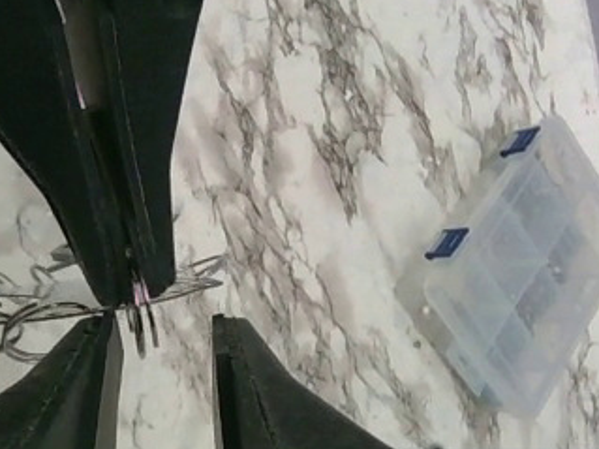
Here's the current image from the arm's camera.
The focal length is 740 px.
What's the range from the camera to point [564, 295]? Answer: That's 0.587 m.
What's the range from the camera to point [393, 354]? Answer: That's 0.530 m.
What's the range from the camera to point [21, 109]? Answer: That's 0.113 m.
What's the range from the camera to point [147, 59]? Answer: That's 0.119 m.
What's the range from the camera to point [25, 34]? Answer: That's 0.102 m.
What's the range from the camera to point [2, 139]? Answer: That's 0.119 m.
